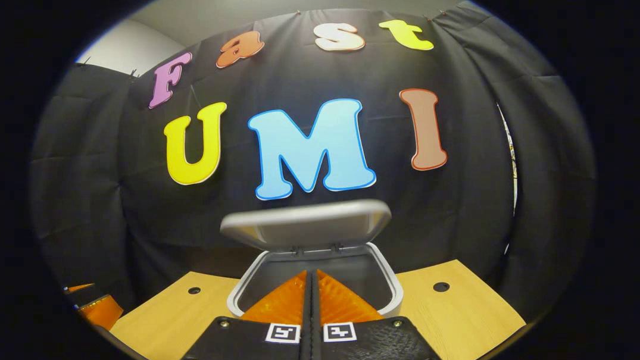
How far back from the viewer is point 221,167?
548mm

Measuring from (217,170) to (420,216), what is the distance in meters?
0.679

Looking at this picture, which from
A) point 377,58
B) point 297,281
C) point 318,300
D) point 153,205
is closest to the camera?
point 318,300

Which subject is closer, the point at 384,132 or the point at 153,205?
the point at 384,132

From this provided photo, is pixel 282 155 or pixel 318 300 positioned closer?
pixel 318 300

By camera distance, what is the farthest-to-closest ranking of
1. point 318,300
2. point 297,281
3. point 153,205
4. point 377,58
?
point 153,205
point 377,58
point 297,281
point 318,300

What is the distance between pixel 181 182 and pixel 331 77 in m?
0.644

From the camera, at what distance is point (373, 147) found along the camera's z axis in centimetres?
51.8

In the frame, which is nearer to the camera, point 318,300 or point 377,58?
point 318,300

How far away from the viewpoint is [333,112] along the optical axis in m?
0.510

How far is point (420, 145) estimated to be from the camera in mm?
517

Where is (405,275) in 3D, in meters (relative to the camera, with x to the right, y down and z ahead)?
(0.307, 0.374, 0.538)

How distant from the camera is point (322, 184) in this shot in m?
0.523

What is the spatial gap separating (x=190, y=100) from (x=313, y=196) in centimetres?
64.0

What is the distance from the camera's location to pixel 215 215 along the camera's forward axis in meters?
0.560

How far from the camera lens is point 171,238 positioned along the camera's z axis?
22.62 inches

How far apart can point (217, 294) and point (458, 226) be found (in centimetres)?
90.2

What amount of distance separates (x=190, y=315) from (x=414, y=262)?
77.7cm

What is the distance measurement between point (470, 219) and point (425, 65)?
0.652 metres

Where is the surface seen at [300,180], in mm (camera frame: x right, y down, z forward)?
(-54, 2, 520)

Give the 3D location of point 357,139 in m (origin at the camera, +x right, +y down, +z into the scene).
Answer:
(0.104, -0.128, 0.509)

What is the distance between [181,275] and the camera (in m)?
0.574

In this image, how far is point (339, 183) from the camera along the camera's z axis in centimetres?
51.6
